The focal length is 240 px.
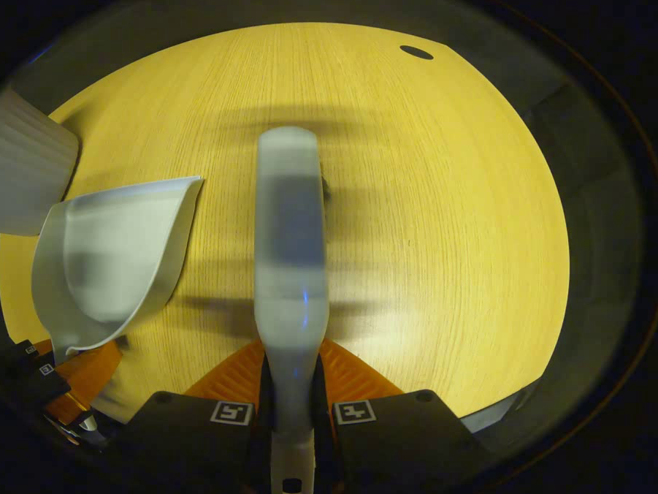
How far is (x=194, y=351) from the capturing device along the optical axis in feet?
0.491

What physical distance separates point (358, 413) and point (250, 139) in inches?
8.92

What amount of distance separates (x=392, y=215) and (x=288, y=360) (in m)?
0.136

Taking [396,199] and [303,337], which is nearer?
[303,337]

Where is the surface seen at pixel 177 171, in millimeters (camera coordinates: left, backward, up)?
(134, -170, 81)

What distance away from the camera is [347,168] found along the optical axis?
0.592ft

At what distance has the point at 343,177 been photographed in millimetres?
179

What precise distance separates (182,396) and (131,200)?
203 millimetres

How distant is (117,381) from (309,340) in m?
0.244

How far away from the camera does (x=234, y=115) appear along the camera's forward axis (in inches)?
7.18

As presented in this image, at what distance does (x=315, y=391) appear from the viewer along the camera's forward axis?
88mm

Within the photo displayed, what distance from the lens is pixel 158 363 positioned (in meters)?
0.143

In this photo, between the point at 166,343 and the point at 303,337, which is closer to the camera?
the point at 303,337

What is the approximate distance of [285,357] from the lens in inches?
3.96

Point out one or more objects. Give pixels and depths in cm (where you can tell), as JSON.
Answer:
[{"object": "yellow wooden desktop", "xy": [439, 201]}, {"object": "bin", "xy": [8, 175]}, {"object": "dustpan", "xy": [114, 263], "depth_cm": 15.0}]

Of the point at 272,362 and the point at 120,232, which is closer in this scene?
the point at 272,362

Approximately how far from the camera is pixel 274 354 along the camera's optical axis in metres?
0.100

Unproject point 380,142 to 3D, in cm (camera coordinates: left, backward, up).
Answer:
(-4.9, -18.7, 10.5)
